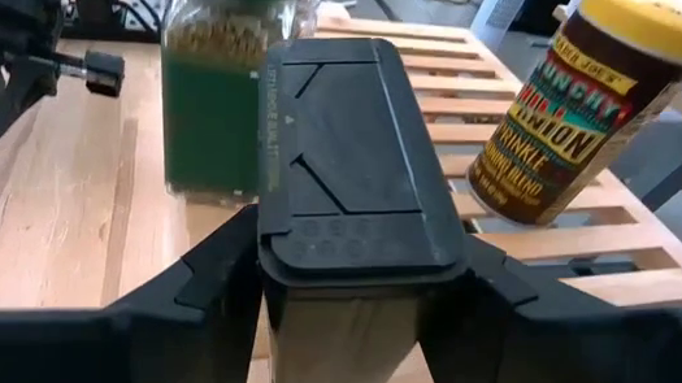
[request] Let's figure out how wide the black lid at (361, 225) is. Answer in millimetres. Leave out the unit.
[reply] 34
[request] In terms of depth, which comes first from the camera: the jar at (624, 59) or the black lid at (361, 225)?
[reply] black lid
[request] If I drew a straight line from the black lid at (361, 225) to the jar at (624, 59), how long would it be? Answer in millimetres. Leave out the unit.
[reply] 147
